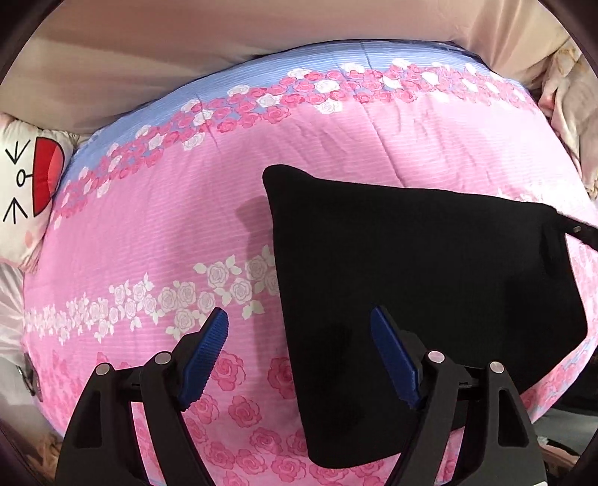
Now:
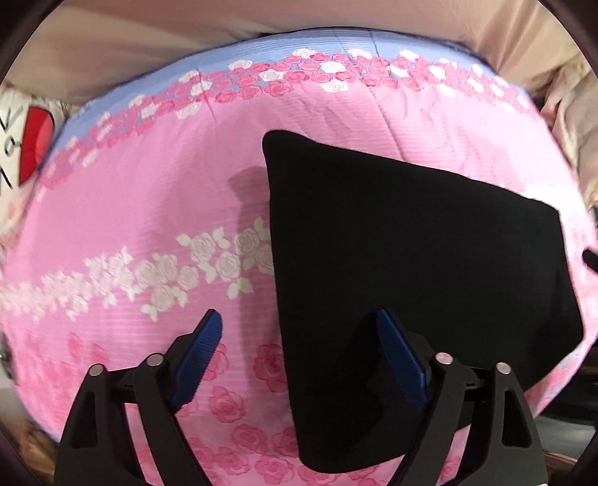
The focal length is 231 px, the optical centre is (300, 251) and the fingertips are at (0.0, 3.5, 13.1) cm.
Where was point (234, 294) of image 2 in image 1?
[247, 315]
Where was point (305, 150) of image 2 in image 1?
[301, 182]
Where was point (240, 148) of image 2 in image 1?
[245, 178]
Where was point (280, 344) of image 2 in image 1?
[288, 356]
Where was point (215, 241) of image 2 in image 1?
[228, 268]
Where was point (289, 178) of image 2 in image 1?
[288, 210]
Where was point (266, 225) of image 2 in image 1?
[271, 251]
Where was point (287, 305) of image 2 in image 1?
[290, 318]
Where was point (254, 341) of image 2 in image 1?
[267, 355]
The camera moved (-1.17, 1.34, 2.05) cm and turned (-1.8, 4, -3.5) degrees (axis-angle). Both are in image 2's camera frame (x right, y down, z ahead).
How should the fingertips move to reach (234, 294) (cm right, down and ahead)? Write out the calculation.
Same point in image 1: (247, 315)
Lens distortion: small
Without the rotation = (247, 315) rotated by (1.8, -4, 3.5) degrees = (227, 305)
Parallax in y = 305 − 294 = 11 px
Pixels from centre = 305 − 251 = 54 px
Depth = (focal length × move down − pixels from centre × move ahead) / parallax = (231 × 1.34 − 54 × 2.05) / 11 = (309.54 − 110.7) / 11 = 198.84 / 11 = 18.1 cm
Right of the camera ≈ -5.4 cm
Down from the camera ≈ 3.5 cm
Offset = (right, down, depth) − fingertips = (-5.4, 3.5, 18.1) − (0.0, 3.5, 13.1) = (-5.4, 0.0, 5.0) cm
Between the fingers? no
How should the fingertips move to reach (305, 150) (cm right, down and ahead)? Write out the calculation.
Same point in image 1: (301, 182)
Lens distortion: too large to triangulate
Estimated depth ≈ 16.4 cm
Right of the camera ≈ 0.4 cm
Down from the camera ≈ -7.6 cm
Offset = (right, down, depth) − fingertips = (0.4, -7.6, 16.4) − (0.0, 3.5, 13.1) = (0.4, -11.1, 3.3) cm
Between the fingers? no
